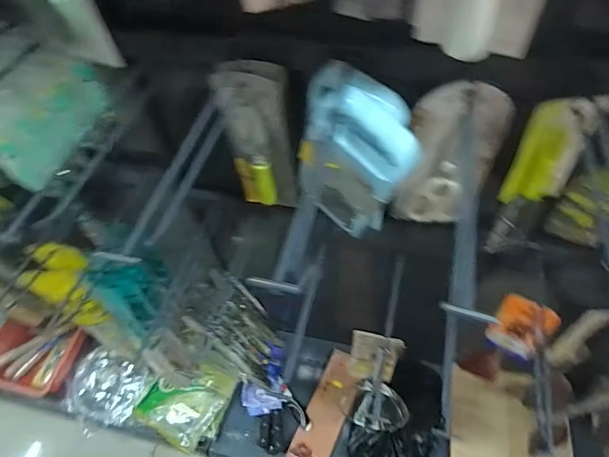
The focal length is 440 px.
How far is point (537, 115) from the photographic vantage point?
19.15 inches

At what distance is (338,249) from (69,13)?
1153mm

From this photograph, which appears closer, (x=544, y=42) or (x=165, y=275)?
(x=544, y=42)

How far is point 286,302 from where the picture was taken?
143.1 cm

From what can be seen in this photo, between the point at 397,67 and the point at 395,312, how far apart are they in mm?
821

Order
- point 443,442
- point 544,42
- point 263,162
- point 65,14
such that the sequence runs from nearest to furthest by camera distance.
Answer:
point 65,14
point 544,42
point 263,162
point 443,442

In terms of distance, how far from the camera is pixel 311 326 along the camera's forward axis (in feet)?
4.92

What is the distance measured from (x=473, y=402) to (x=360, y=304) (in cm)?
47.0

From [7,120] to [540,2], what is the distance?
57.5cm

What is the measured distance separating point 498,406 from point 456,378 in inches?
4.84

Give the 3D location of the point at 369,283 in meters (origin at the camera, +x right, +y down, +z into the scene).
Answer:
(0.223, 0.189, 1.502)

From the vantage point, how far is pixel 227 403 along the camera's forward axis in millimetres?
1284

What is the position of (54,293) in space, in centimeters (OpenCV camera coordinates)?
(-46.9, 12.1, 82.1)

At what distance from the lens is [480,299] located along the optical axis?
95.0 cm

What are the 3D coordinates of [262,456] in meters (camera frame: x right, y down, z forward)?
(-0.117, 0.636, 1.220)

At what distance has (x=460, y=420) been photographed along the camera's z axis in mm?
1216

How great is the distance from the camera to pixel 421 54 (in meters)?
0.54

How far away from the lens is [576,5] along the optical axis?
402 mm

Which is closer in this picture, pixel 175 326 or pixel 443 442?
pixel 175 326

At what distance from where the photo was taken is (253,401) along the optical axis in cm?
128.8

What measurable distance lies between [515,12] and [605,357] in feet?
2.66

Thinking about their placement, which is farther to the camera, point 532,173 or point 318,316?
point 318,316

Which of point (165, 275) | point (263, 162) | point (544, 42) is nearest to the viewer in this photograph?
point (544, 42)
